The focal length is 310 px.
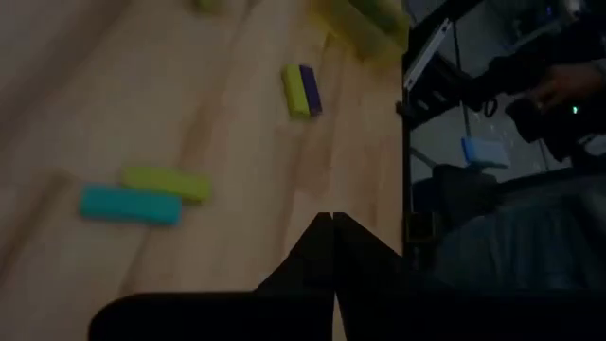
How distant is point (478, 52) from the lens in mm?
3369

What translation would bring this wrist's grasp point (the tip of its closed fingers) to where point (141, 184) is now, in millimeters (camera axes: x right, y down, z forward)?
(-153, -10, 156)

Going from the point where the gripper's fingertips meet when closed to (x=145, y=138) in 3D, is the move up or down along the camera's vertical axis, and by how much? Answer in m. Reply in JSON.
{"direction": "up", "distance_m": 0.053}

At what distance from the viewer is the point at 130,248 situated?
0.257 m

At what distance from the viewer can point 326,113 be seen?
1.509ft

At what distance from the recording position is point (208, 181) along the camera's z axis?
304 mm

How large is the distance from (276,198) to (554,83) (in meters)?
0.518

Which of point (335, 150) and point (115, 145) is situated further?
point (335, 150)

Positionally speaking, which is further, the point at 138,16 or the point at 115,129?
the point at 138,16

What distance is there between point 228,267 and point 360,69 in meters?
0.417

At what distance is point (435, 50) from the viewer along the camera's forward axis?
61.8 cm

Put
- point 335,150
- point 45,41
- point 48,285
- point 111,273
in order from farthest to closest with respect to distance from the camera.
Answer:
point 335,150 → point 45,41 → point 111,273 → point 48,285

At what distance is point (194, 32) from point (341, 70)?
0.246 m

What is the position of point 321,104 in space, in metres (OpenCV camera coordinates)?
(0.023, -0.098, 0.439)

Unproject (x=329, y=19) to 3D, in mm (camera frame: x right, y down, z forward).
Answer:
(43, -263, 521)

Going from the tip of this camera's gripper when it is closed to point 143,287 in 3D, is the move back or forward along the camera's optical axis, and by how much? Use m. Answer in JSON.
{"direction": "forward", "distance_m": 0.143}

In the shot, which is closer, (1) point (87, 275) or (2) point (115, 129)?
(1) point (87, 275)

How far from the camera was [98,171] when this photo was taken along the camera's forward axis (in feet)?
0.863

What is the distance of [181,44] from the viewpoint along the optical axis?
0.357m

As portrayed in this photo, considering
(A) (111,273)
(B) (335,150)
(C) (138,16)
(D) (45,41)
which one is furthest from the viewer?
(B) (335,150)

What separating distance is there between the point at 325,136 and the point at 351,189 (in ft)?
0.277

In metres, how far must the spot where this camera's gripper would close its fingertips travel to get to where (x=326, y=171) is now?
0.310

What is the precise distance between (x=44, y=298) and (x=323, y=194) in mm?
285

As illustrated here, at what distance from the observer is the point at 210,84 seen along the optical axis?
361 millimetres

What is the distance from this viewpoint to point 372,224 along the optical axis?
17.07 inches

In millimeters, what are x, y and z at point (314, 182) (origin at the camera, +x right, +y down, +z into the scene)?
(13, 12, 399)

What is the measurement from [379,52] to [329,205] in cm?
31.0
